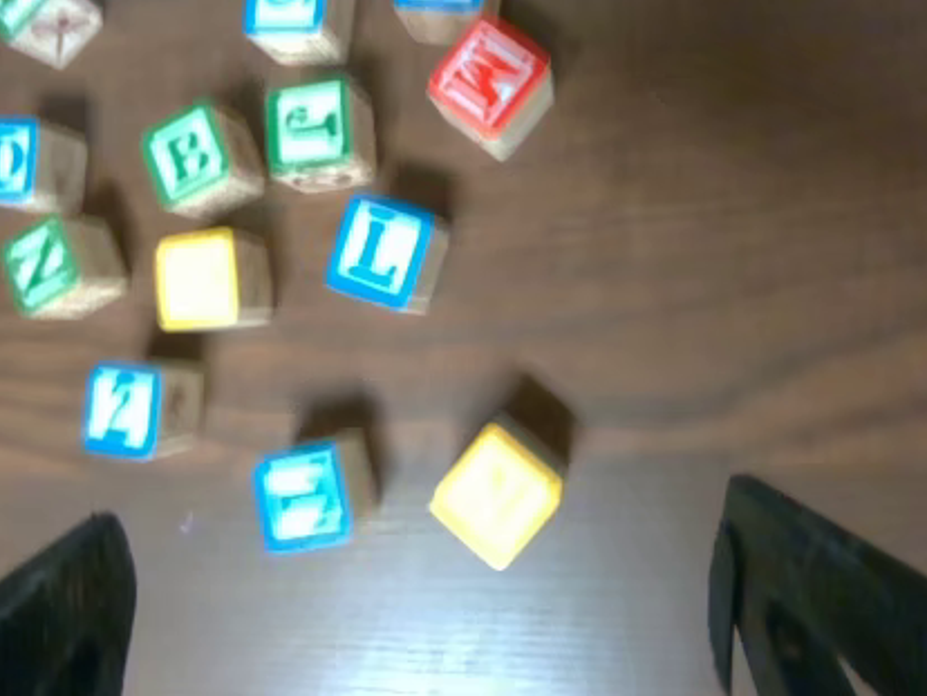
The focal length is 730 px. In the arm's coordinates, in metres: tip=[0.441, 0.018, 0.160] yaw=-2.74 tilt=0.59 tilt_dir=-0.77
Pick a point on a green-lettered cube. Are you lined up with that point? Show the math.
Green-lettered cube: pixel (321, 113)
Going straight down, the gripper lands at: (512, 450)
Error right in the image ≈ -0.063 m
Error up in the image ≈ 0.112 m
Image right, in the arm's axes = (cos(yaw), sin(yaw)) = (cos(-2.74), sin(-2.74)) = (-0.920, -0.391)
Image up, in the arm's axes = (-sin(yaw), cos(yaw)) = (0.391, -0.920)
Move = error right × image right + error up × image up = -0.063 × (-0.920, -0.391) + 0.112 × (0.391, -0.920) = (0.102, -0.078) m
New position = tip + move = (0.441, 0.018) + (0.102, -0.078) = (0.543, -0.060) m
Distance to move = √(0.102² + (-0.078)²) = 0.128 m
Lined up (within 0.02 m)? 0.128 ≥ 0.02, so no
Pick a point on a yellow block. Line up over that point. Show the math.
Yellow block: pixel (500, 491)
Going straight down, the gripper lands at: (512, 450)
Error right in the image ≈ -0.003 m
Error up in the image ≈ -0.013 m
Image right, in the arm's axes = (cos(yaw), sin(yaw)) = (cos(-2.74), sin(-2.74)) = (-0.920, -0.391)
Image up, in the arm's axes = (-sin(yaw), cos(yaw)) = (0.391, -0.920)
Move = error right × image right + error up × image up = -0.003 × (-0.920, -0.391) + (-0.013) × (0.391, -0.920) = (-0.002, 0.013) m
New position = tip + move = (0.441, 0.018) + (-0.002, 0.013) = (0.439, 0.031) m
Distance to move = √((-0.002)² + 0.013²) = 0.013 m
Lined up before the move (within 0.02 m)? 0.013 < 0.02, so yes
